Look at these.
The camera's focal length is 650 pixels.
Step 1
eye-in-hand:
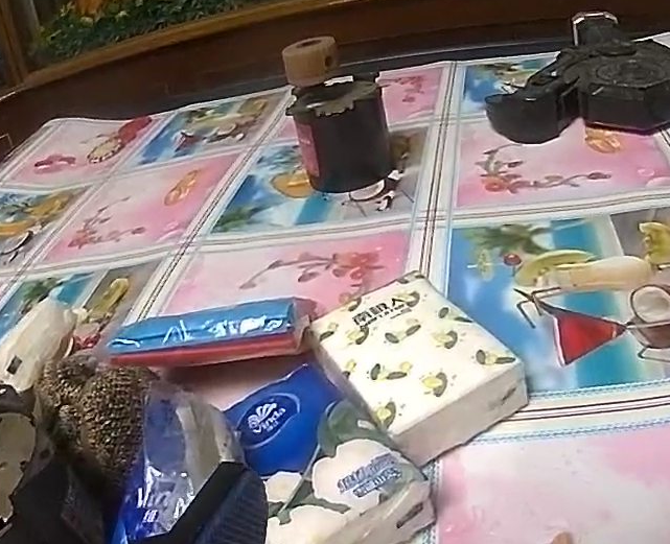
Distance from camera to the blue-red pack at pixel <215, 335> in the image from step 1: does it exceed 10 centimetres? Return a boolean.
True
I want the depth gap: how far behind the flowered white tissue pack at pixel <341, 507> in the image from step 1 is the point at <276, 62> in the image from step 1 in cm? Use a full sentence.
Behind the flowered white tissue pack at pixel <341, 507> in the image from step 1, at a greater camera distance, sits the point at <276, 62> in the image from step 1, by 107.9 centimetres.
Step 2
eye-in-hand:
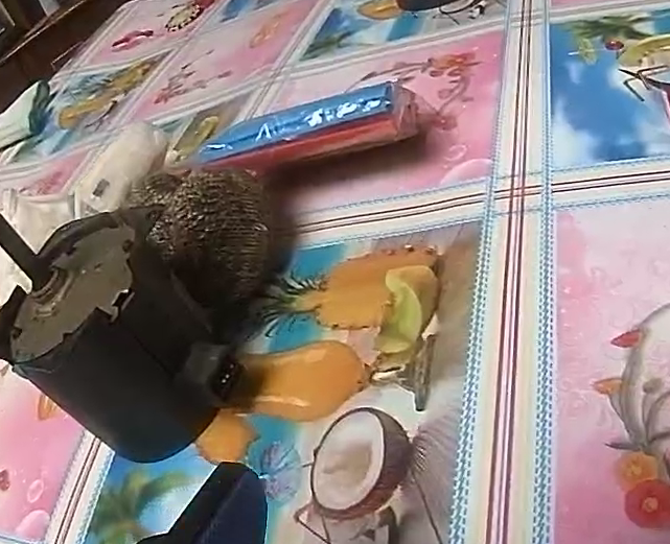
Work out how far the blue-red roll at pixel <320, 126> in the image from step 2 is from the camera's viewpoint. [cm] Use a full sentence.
The blue-red roll at pixel <320, 126> in the image from step 2 has a depth from the camera of 22.2 centimetres.
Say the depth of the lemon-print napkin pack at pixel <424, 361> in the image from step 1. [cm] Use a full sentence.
The z-distance from the camera to the lemon-print napkin pack at pixel <424, 361> in the image from step 1 is 21.1 centimetres.
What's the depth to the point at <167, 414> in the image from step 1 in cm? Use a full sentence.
The camera is separated from the point at <167, 414> in the image from step 1 by 18.5 centimetres.
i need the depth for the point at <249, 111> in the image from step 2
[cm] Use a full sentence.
The point at <249, 111> in the image from step 2 has a depth from the camera of 34.6 centimetres.
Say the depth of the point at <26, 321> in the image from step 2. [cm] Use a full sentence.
The photo places the point at <26, 321> in the image from step 2 at a depth of 18.2 centimetres.
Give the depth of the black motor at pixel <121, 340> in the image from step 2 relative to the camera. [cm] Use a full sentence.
The camera is separated from the black motor at pixel <121, 340> in the image from step 2 by 17.0 centimetres.
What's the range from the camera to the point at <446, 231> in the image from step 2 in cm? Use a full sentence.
The point at <446, 231> in the image from step 2 has a depth from the camera of 20.9 centimetres.
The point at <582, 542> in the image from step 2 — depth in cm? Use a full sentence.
Seen from the camera, the point at <582, 542> in the image from step 2 lies at a depth of 12.2 centimetres.
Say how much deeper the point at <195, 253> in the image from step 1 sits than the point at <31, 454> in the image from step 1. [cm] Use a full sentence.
Depth-wise, the point at <195, 253> in the image from step 1 exceeds the point at <31, 454> in the image from step 1 by 19.2 centimetres.
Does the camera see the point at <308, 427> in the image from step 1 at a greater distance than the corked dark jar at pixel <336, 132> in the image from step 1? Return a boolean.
False
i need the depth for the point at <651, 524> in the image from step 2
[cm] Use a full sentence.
Seen from the camera, the point at <651, 524> in the image from step 2 lies at a depth of 11.7 centimetres.
